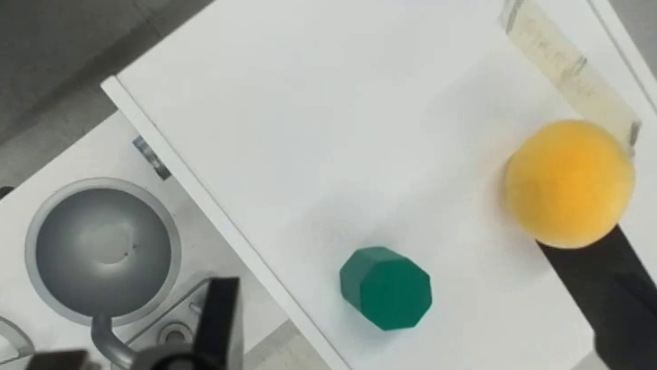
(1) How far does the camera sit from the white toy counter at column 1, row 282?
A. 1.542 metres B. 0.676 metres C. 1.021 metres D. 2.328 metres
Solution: B
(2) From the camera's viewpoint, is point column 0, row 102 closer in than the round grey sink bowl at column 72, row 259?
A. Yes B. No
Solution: B
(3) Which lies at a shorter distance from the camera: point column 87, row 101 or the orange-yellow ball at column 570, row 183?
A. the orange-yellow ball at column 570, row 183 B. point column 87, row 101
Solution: A
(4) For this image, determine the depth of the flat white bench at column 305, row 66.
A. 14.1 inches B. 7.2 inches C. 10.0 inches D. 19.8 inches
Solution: A
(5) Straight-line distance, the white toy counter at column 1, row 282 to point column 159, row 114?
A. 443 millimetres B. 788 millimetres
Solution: A
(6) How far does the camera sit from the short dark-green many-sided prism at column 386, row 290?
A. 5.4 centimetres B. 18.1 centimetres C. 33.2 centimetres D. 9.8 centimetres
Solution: C
